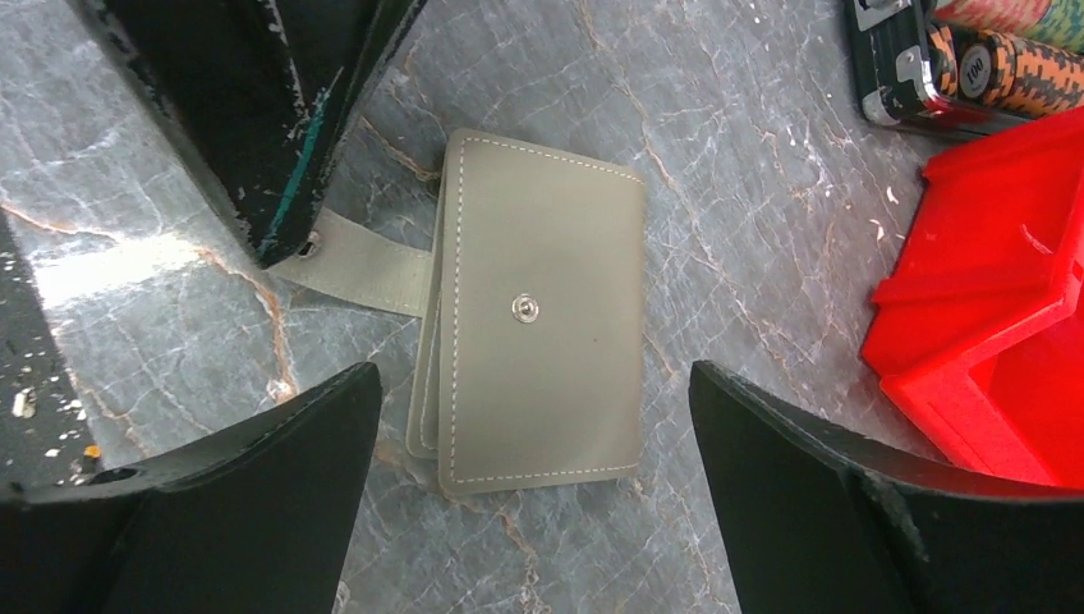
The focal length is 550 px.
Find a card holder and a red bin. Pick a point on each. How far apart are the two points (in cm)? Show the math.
Card holder: pixel (524, 288), depth ~ 17.0 cm
Red bin: pixel (973, 351), depth ~ 21.2 cm
Difference in the image plane ~ 17.4 cm
Depth difference = 21.2 - 17.0 = 4.2 cm
Distance = sqrt(difference in the image plane**2 + depth difference**2) = sqrt(17.4**2 + 4.2**2) = 17.9 cm
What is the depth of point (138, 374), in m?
0.140
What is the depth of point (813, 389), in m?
0.249
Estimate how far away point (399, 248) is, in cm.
17.1
